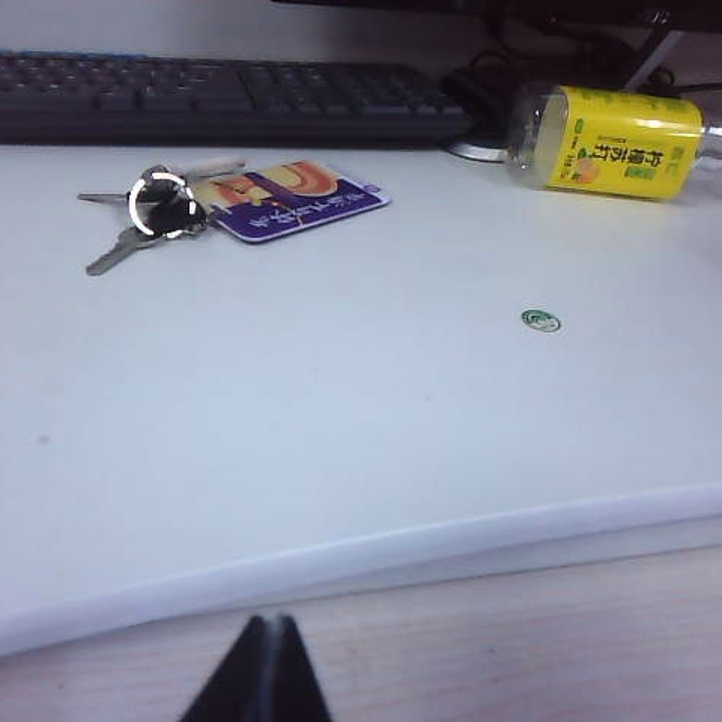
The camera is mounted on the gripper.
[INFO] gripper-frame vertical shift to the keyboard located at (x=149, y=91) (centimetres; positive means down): -2.0
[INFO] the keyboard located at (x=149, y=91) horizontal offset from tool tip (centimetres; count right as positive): -11.6
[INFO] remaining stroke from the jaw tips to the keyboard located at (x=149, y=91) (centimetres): 39.6
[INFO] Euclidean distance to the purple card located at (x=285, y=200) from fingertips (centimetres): 31.1
